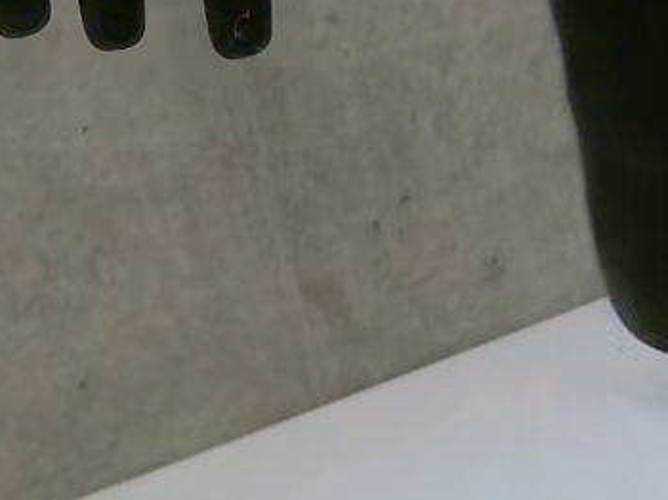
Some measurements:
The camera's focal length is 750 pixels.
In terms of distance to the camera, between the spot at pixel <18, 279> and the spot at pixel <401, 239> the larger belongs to the spot at pixel <401, 239>.
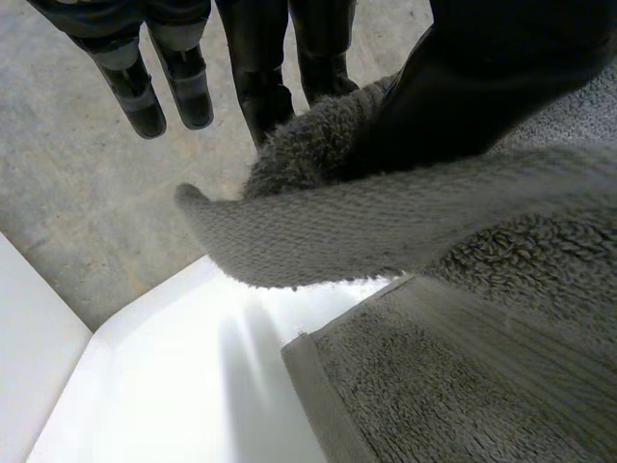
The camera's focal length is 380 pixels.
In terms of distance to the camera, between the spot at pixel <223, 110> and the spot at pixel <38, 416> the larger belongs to the spot at pixel <223, 110>.
